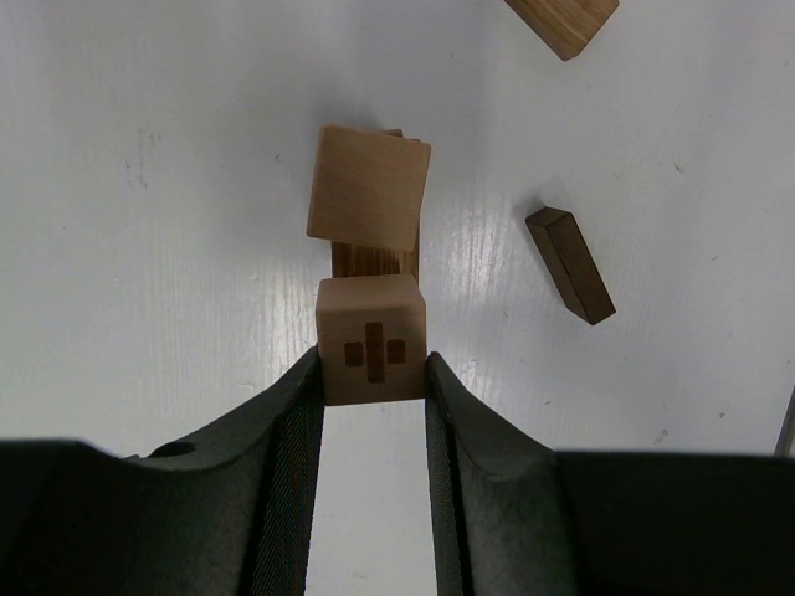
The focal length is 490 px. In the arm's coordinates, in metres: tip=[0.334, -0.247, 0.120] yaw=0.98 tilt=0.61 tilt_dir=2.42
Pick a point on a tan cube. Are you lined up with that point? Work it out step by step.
Tan cube: at (370, 317)
Spot straight below the gripper: (376, 358)
Gap right in the image ≈ -0.001 m
Gap up in the image ≈ 0.018 m
Image right, in the arm's axes = (cos(yaw), sin(yaw)) = (cos(0.98), sin(0.98)) = (0.557, 0.830)
Image up, in the arm's axes = (-sin(yaw), cos(yaw)) = (-0.830, 0.557)
Move = gap right × image right + gap up × image up = -0.001 × (0.557, 0.830) + 0.018 × (-0.830, 0.557) = (-0.015, 0.009) m
Target = tip + move = (0.334, -0.247) + (-0.015, 0.009) = (0.319, -0.238) m
Length of the move = √((-0.015)² + 0.009²) = 0.017 m
Lined up (within 0.02 m)? 0.017 < 0.02, so yes
